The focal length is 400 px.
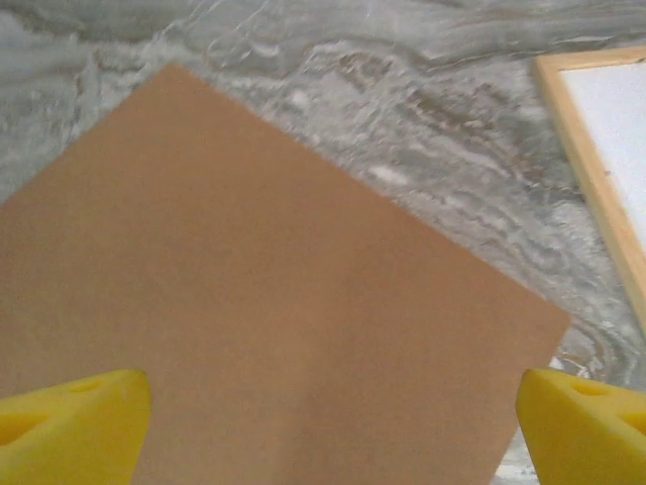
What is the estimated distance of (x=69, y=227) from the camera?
308 mm

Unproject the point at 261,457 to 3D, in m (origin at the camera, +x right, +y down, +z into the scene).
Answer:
(-0.042, 0.136, 0.250)

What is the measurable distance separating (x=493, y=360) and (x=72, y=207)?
0.342 m

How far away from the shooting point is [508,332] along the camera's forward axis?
0.281 meters

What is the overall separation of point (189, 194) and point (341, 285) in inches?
5.68

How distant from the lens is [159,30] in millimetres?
392

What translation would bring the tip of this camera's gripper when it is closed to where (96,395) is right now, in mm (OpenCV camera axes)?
(-46, -6, -18)

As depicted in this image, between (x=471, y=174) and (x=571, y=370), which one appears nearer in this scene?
(x=571, y=370)

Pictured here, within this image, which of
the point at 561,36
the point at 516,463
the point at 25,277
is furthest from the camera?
the point at 561,36

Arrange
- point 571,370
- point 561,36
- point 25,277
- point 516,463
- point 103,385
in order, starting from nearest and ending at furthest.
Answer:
point 103,385
point 516,463
point 571,370
point 25,277
point 561,36

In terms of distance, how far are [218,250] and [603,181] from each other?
309 millimetres

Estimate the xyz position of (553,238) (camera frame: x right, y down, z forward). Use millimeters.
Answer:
(178, -3, 310)

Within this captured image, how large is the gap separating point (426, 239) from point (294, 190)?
0.370 ft

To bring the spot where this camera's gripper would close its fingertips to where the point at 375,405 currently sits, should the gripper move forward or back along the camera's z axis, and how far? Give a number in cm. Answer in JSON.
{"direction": "forward", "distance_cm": 16.9}

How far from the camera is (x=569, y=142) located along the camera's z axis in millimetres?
335

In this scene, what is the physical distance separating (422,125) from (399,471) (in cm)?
27.1

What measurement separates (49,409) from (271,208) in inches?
9.96

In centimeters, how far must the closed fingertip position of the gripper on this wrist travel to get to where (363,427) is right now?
18.6

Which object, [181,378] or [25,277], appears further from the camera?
[25,277]

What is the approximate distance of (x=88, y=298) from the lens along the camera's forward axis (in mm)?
287

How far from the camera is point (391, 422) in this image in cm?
25.8

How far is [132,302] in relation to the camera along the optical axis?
287 mm

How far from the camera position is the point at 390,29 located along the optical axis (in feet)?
1.299

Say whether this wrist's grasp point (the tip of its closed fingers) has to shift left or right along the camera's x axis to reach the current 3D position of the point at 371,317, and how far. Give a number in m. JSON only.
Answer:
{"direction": "right", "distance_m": 0.030}

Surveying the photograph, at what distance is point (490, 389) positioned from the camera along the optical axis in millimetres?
267

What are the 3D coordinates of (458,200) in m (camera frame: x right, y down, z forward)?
(0.107, -0.035, 0.322)
